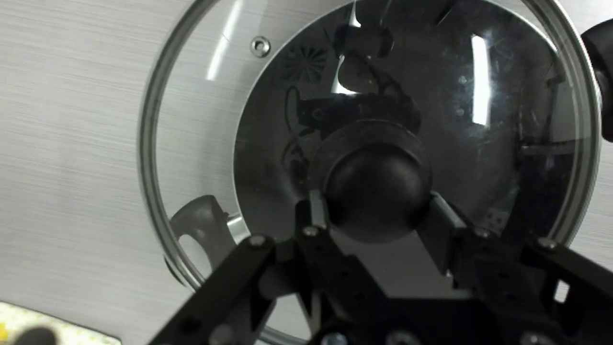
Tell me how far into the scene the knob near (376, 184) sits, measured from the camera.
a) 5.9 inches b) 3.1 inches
a

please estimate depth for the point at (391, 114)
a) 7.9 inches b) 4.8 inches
a

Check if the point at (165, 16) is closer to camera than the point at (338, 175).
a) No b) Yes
a

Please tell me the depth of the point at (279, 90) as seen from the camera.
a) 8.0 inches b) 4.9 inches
a

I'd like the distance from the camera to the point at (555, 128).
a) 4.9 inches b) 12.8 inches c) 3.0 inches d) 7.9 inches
d

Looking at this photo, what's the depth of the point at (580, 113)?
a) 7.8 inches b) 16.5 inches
a

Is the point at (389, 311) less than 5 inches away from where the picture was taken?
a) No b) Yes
b

